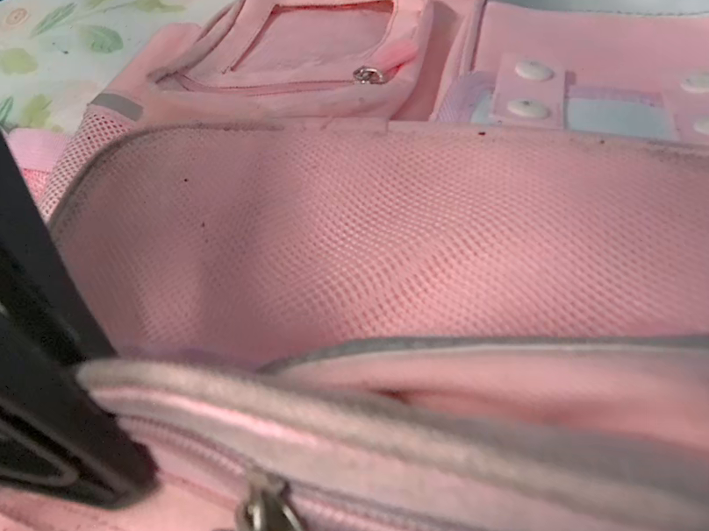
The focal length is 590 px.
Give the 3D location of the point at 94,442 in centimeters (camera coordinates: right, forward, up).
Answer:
(-4.4, 9.5, -2.8)

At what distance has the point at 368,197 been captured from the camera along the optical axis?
150 millimetres

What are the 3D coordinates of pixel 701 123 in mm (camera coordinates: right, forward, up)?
(120, 235, 49)

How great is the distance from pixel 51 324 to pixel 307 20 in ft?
0.69

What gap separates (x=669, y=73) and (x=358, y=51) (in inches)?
4.84

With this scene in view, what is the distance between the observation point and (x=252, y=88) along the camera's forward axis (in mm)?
234

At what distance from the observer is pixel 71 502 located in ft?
0.34

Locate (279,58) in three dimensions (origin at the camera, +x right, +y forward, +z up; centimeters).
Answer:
(-3.3, 24.8, 8.4)

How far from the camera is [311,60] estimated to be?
0.25 meters

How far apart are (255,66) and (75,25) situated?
0.986 feet

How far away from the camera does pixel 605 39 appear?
274 mm

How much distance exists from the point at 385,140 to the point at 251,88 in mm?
93

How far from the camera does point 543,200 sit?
0.14m

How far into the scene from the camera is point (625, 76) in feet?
0.83

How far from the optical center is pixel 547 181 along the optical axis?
0.491 ft

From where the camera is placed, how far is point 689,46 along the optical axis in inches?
10.74
